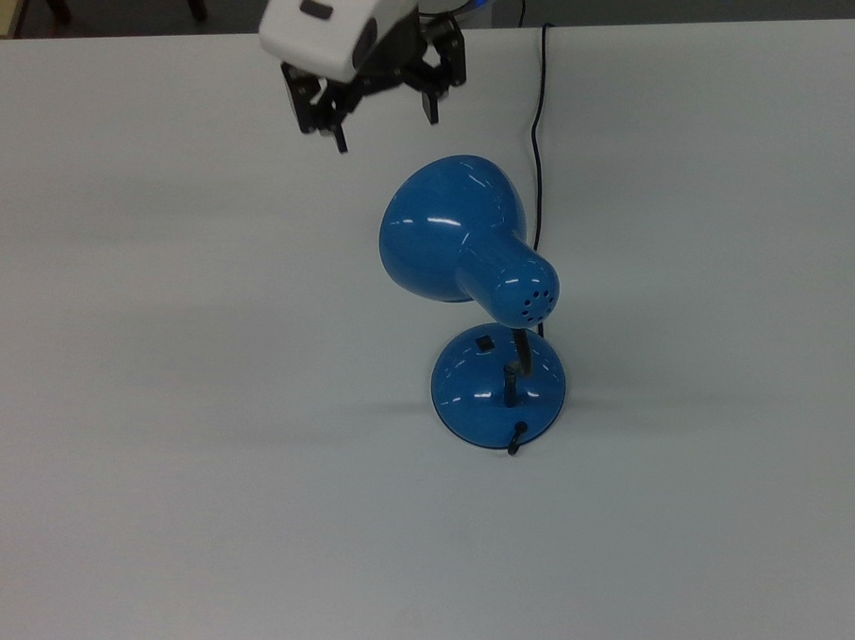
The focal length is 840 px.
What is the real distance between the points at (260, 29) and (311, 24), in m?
0.03
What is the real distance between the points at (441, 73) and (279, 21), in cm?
19.5
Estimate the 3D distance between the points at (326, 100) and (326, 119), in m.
0.02
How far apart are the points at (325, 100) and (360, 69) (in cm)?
8.7
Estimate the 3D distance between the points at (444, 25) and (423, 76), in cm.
4.3
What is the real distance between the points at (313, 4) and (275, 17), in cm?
2.6
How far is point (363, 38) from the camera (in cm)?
54.0
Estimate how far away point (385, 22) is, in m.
0.56
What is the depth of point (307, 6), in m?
0.53
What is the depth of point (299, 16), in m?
0.53
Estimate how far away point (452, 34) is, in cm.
65.5
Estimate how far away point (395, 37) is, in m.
0.59
